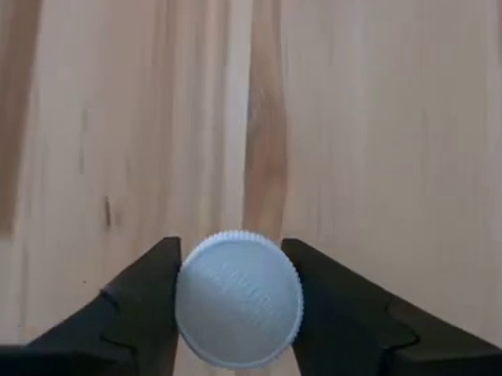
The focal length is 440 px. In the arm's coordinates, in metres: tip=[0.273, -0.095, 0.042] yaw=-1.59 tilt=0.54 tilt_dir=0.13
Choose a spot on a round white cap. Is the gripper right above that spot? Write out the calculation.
Round white cap: at (236, 301)
Going straight down, the gripper lands at: (238, 260)
Error right in the picture ≈ -0.001 m
Error up in the picture ≈ -0.008 m
Picture right, in the arm's axes = (cos(yaw), sin(yaw)) = (cos(-1.59), sin(-1.59)) = (-0.019, -1.000)
Picture up, in the arm's axes = (-sin(yaw), cos(yaw)) = (1.000, -0.019)
Move = error right × picture right + error up × picture up = -0.001 × (-0.019, -1.000) + (-0.008) × (1.000, -0.019) = (-0.008, 0.001) m
Target = tip + move = (0.273, -0.095) + (-0.008, 0.001) = (0.265, -0.094) m
Distance to move = √((-0.008)² + 0.001²) = 0.008 m
Lined up (within 0.02 m)? 0.008 < 0.02, so yes
